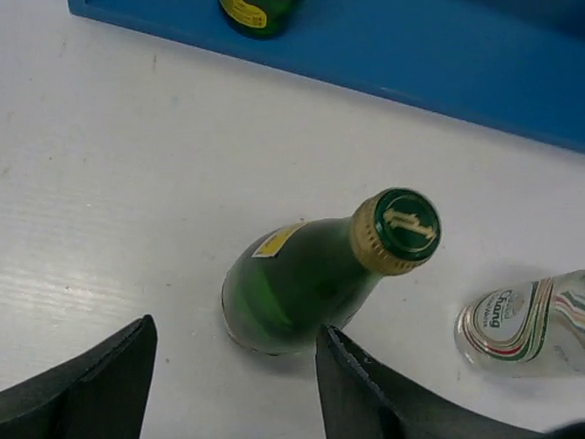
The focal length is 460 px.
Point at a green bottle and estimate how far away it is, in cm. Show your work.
Location: (307, 274)
Edge pixels: (307, 222), (353, 314)
Size in pixels = sqrt((353 - 307)^2 + (314 - 222)^2) = 103 px
Real size: about 4.5 cm
Distance from the camera = focal length * real size / size in pixels = 460 * 4.5 / 103 = 20.1 cm
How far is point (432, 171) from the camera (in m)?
0.39
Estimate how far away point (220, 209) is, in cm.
32.9
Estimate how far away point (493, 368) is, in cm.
32.9
